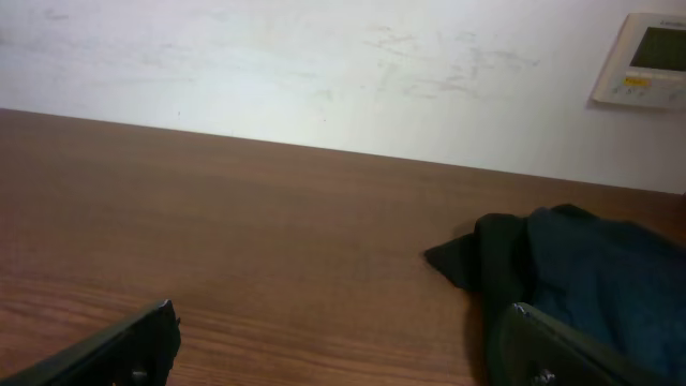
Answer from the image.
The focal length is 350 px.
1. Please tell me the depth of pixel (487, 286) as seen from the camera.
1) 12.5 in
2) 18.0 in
1
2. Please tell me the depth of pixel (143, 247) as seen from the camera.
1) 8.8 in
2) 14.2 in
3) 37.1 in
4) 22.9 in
2
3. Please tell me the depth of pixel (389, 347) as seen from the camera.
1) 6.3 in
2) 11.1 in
2
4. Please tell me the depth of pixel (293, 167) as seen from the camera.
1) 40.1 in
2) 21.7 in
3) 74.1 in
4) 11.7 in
2
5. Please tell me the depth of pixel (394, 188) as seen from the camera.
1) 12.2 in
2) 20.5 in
2
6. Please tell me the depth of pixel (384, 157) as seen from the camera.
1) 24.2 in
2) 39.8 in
1
